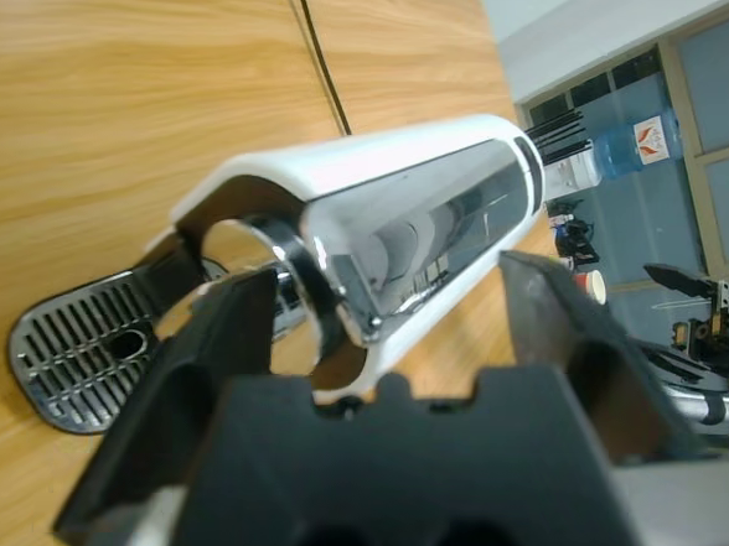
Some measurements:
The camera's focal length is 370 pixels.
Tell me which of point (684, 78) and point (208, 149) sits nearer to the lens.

Point (208, 149)

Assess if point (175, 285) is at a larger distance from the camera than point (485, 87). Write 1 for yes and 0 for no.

0

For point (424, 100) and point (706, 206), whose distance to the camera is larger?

Point (706, 206)

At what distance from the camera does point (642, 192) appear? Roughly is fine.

2203 mm

